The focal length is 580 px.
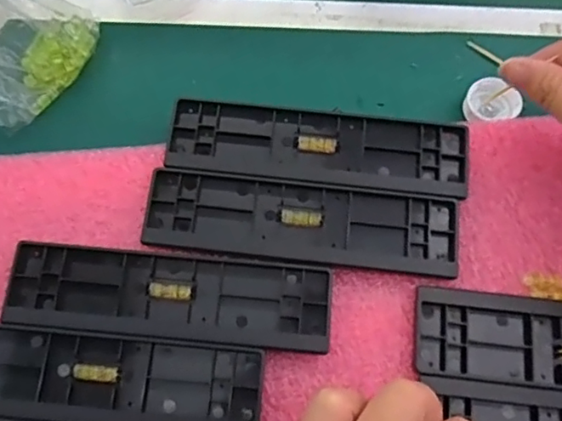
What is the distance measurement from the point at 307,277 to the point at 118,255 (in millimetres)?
96

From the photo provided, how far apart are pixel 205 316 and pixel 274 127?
10.9 cm

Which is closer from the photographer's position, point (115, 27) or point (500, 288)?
point (500, 288)

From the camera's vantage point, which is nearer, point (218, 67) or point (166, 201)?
point (166, 201)

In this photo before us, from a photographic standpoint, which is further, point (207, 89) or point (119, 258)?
point (207, 89)

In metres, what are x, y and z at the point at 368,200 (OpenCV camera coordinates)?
(0.046, -0.005, 0.308)

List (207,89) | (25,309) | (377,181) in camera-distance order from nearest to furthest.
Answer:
(25,309) < (377,181) < (207,89)

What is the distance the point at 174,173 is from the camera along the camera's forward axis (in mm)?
308

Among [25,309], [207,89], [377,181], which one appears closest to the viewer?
[25,309]

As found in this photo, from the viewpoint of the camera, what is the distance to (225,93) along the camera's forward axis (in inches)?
13.90

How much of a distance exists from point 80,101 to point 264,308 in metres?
0.175

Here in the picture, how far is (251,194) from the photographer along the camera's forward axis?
308 millimetres

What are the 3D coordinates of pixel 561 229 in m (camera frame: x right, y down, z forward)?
(0.146, 0.010, 0.311)

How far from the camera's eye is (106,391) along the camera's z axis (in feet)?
0.888

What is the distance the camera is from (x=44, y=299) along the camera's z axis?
0.932 ft

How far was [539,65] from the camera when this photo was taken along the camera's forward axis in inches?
11.41

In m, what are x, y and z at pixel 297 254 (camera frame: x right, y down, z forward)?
(0.008, 0.023, 0.299)

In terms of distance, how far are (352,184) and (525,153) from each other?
0.098 metres

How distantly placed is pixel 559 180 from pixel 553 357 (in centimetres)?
9.4

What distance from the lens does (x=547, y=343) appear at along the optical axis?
11.35 inches

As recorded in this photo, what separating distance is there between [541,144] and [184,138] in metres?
0.194

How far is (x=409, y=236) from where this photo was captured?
0.304 m

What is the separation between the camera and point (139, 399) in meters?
0.270
